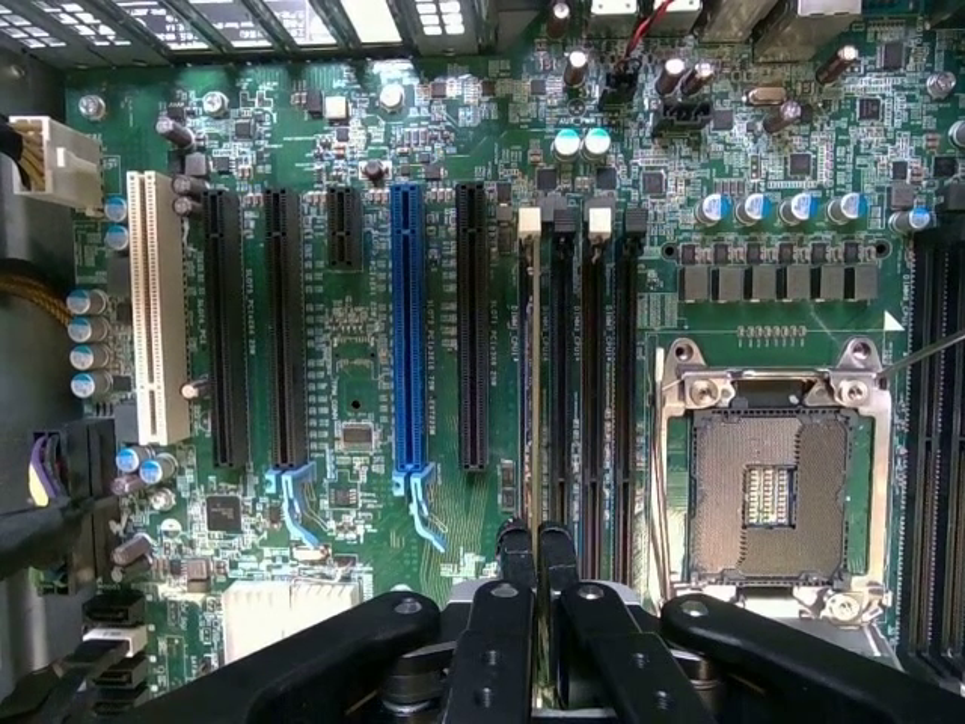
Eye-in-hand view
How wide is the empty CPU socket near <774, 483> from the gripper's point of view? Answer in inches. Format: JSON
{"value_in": 1.9}
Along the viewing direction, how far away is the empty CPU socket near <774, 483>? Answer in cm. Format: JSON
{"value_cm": 19.2}
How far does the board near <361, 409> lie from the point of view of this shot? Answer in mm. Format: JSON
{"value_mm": 199}
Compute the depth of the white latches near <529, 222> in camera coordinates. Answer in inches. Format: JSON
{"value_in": 6.8}
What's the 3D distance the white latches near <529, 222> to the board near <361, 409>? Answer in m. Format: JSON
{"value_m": 0.082}
